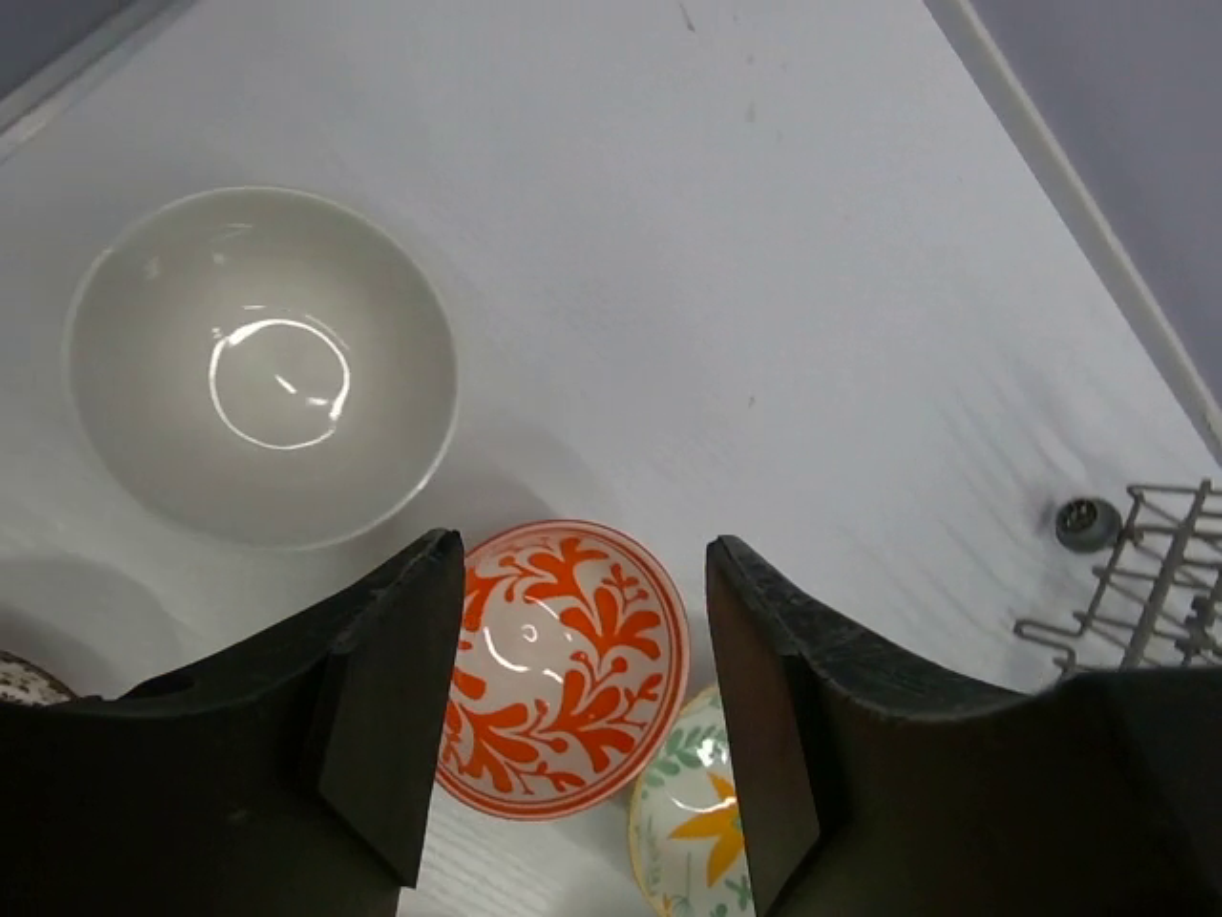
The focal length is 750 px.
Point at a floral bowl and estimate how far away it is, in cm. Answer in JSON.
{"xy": [684, 826], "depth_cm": 35.9}
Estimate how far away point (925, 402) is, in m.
0.422
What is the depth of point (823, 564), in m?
0.397
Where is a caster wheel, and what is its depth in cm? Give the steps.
Position in the image: (1089, 520)
Edges: (1088, 499), (1088, 553)
Span in pixels = 553 − 499 = 54 px
Physical span ≈ 3.2 cm
Distance from the camera = focal length × physical span ÷ span in pixels = 750 × 3.2 ÷ 54 = 44.4 cm
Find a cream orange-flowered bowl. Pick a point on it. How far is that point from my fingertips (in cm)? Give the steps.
Where the fingertips would meet: at (587, 551), depth ≈ 14.9 cm
Cream orange-flowered bowl: at (569, 667), depth ≈ 32.6 cm
Ahead = object depth − fingertip depth = 32.6 − 14.9 = 17.7 cm
Right of the fingertips ≈ -1.5 cm
Down from the fingertips ≈ 7.0 cm
Total distance = √(ahead² + right² + down²) = √(17.7² + (-1.5)² + 7.0²) = 19.1 cm
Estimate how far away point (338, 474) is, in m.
0.298
